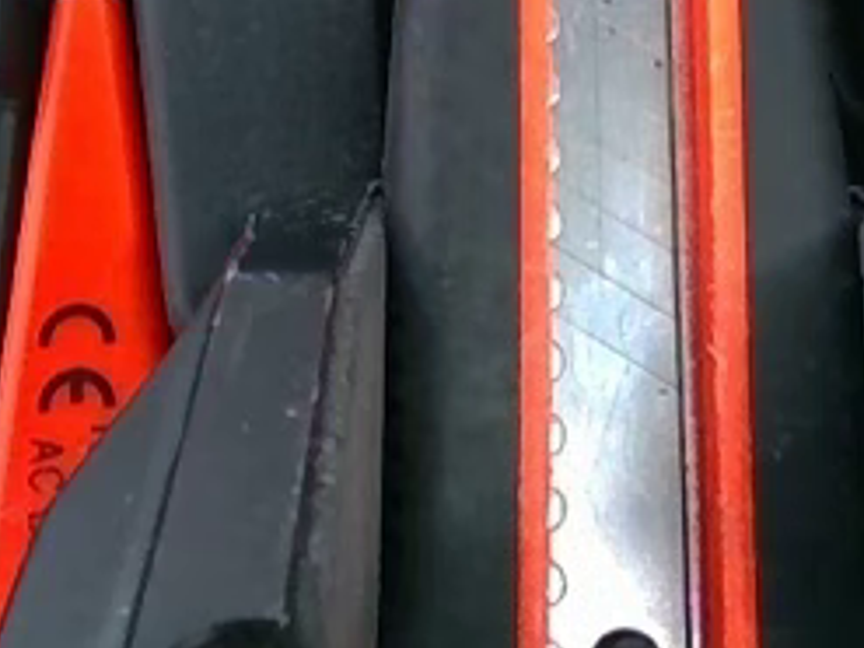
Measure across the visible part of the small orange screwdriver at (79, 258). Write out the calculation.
Actual size ≈ 1.1 cm
Endpoints: (18, 250), (157, 268)
Size in pixels = √((157 − 18)² + (268 − 250)²) = 140 px
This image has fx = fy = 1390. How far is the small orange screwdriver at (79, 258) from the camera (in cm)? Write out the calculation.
Depth = focal length × actual size ÷ size in pixels = 1390 × 1.1 ÷ 140 = 10.9 cm
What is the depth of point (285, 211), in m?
0.09
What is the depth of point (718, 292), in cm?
8.9
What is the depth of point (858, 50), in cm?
10.6
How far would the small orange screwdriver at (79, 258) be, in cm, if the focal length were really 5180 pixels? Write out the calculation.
Depth = focal length × actual size ÷ size in pixels = 5180 × 1.1 ÷ 140 = 40.7 cm
